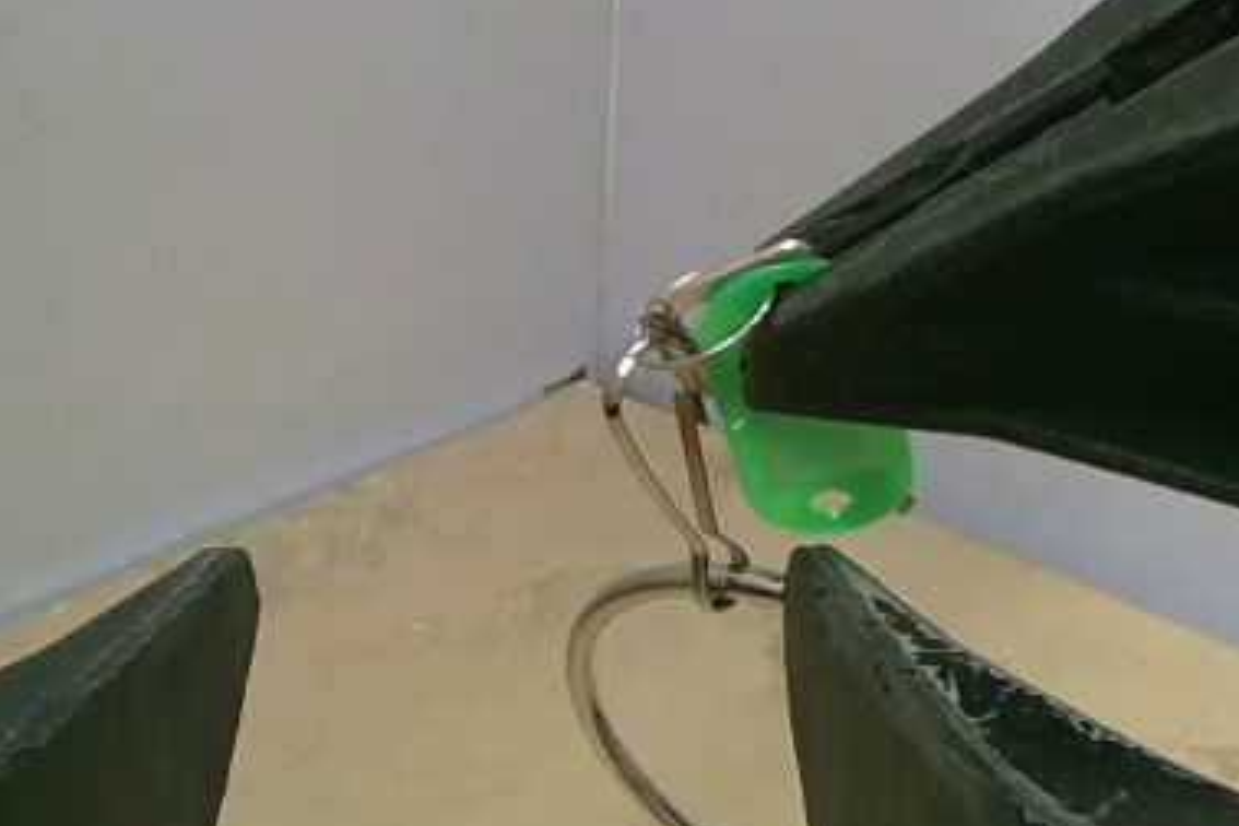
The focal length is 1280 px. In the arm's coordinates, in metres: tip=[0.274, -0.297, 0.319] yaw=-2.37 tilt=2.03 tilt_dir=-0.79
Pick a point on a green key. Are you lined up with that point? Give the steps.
Green key: pixel (814, 480)
Spot straight below the gripper: below the image
Gap right in the image: about 0.037 m
Gap up in the image: about 0.015 m
Image right, in the arm's axes = (cos(yaw), sin(yaw)) = (cos(-2.37), sin(-2.37)) = (-0.717, -0.697)
Image up, in the arm's axes = (-sin(yaw), cos(yaw)) = (0.697, -0.717)
Move = gap right * image right + gap up * image up = 0.037 * (-0.717, -0.697) + 0.015 * (0.697, -0.717) = (-0.016, -0.037) m
New position = tip + move = (0.274, -0.297) + (-0.016, -0.037) = (0.258, -0.334) m
Distance to move = sqrt((-0.016)^2 + (-0.037)^2) = 0.040 m
Lined up (within 0.02 m)? 0.040 >= 0.02, so no
